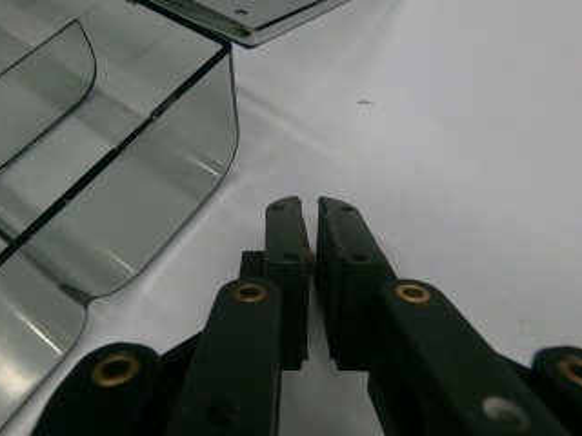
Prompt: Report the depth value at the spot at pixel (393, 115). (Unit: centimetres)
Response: From the viewpoint of this photo, the spot at pixel (393, 115) is 13.6 cm away.

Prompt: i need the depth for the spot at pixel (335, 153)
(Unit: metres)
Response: The distance from the camera to the spot at pixel (335, 153) is 0.128 m.

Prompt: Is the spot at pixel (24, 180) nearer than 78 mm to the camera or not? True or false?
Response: false

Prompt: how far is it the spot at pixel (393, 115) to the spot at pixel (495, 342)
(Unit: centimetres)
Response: Measured point to point, the spot at pixel (393, 115) and the spot at pixel (495, 342) are 7.7 cm apart.

